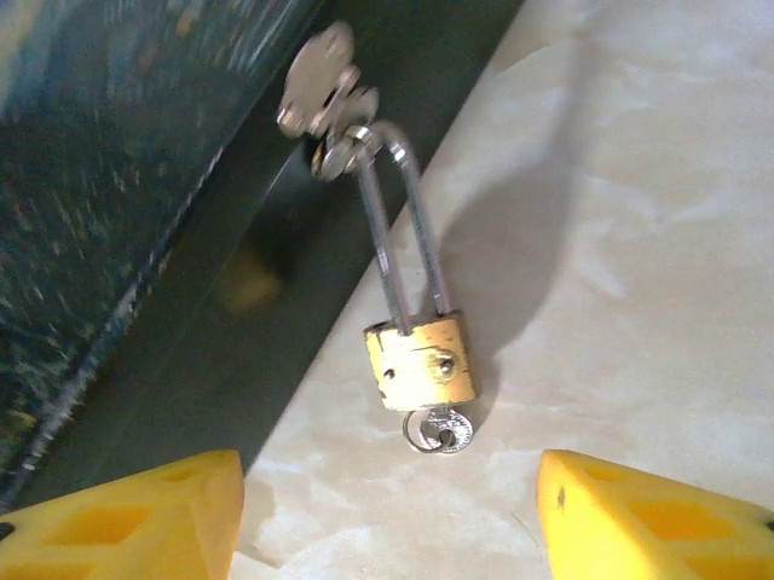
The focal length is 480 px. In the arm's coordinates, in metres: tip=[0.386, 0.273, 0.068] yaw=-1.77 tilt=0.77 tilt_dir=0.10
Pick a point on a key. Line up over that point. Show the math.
Key: at (438, 430)
Spot straight below the gripper: (439, 458)
Gap right in the image ~ -0.001 m
Gap up in the image ~ 0.008 m
Image right, in the arm's axes = (cos(yaw), sin(yaw)) = (cos(-1.77), sin(-1.77)) = (-0.198, -0.980)
Image up, in the arm's axes = (-sin(yaw), cos(yaw)) = (0.980, -0.198)
Move = gap right * image right + gap up * image up = -0.001 * (-0.198, -0.980) + 0.008 * (0.980, -0.198) = (0.008, -0.001) m
Target = tip + move = (0.386, 0.273) + (0.008, -0.001) = (0.394, 0.272) m
Length of the move = sqrt(0.008**2 + (-0.001)**2) = 0.008 m
Lined up before the move (within 0.02 m)? 0.008 < 0.02, so yes
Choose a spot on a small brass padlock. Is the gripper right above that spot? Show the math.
Small brass padlock: at (421, 363)
Spot straight below the gripper: (439, 458)
Gap right in the image ~ -0.001 m
Gap up in the image ~ 0.026 m
Image right, in the arm's axes = (cos(yaw), sin(yaw)) = (cos(-1.77), sin(-1.77)) = (-0.198, -0.980)
Image up, in the arm's axes = (-sin(yaw), cos(yaw)) = (0.980, -0.198)
Move = gap right * image right + gap up * image up = -0.001 * (-0.198, -0.980) + 0.026 * (0.980, -0.198) = (0.026, -0.004) m
Target = tip + move = (0.386, 0.273) + (0.026, -0.004) = (0.412, 0.269) m
Length of the move = sqrt(0.026**2 + (-0.004)**2) = 0.026 m
Lined up (within 0.02 m)? 0.026 >= 0.02, so no
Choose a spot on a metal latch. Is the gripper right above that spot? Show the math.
Metal latch: at (324, 103)
Spot straight below the gripper: (439, 458)
Gap right in the image ~ -0.007 m
Gap up in the image ~ 0.072 m
Image right, in the arm's axes = (cos(yaw), sin(yaw)) = (cos(-1.77), sin(-1.77)) = (-0.198, -0.980)
Image up, in the arm's axes = (-sin(yaw), cos(yaw)) = (0.980, -0.198)
Move = gap right * image right + gap up * image up = -0.007 * (-0.198, -0.980) + 0.072 * (0.980, -0.198) = (0.072, -0.007) m
Target = tip + move = (0.386, 0.273) + (0.072, -0.007) = (0.458, 0.266) m
Length of the move = sqrt(0.072**2 + (-0.007)**2) = 0.072 m
Lined up (within 0.02 m)? 0.072 >= 0.02, so no
